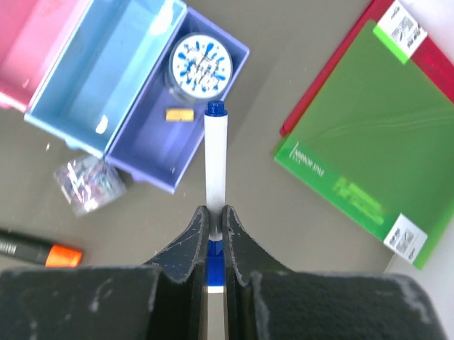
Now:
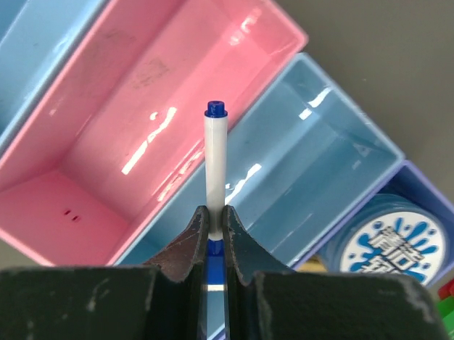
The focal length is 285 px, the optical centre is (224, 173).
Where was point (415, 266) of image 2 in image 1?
[217, 69]
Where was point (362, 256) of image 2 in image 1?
[184, 66]
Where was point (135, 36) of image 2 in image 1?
out of view
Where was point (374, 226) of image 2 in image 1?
[184, 46]
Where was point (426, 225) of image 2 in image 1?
[212, 43]
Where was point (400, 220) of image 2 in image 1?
[197, 41]
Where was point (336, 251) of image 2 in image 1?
[170, 66]
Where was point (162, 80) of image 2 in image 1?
[59, 10]
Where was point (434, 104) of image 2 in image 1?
[230, 8]
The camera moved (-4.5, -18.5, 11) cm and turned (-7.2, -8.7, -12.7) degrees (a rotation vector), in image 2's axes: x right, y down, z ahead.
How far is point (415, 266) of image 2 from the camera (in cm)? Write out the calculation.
Same point in image 1: (217, 69)
Lens distortion: small
Corrected for the turn = (217, 69) rotated by (7.2, 8.7, 12.7) degrees = (290, 31)
Disparity in y = 31 - 266 = -235 px
Pixels from centre = 31 - 173 = -142 px
Depth = (focal length · move down - pixels from centre · move ahead) / disparity = (285 · (-18.5) - (-142) · 11) / (-235) = (-5272.5 - (-1562)) / (-235) = -3710.5 / (-235) = 15.8 cm
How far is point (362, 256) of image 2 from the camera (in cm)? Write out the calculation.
Same point in image 1: (184, 66)
Lens distortion: small
Corrected for the turn = (184, 66) rotated by (7.2, 8.7, 12.7) degrees = (256, 22)
Disparity in y = 22 - 256 = -234 px
Pixels from centre = 22 - 173 = -151 px
Depth = (focal length · move down - pixels from centre · move ahead) / disparity = (285 · (-18.5) - (-151) · 11) / (-234) = (-5272.5 - (-1661)) / (-234) = -3611.5 / (-234) = 15.4 cm
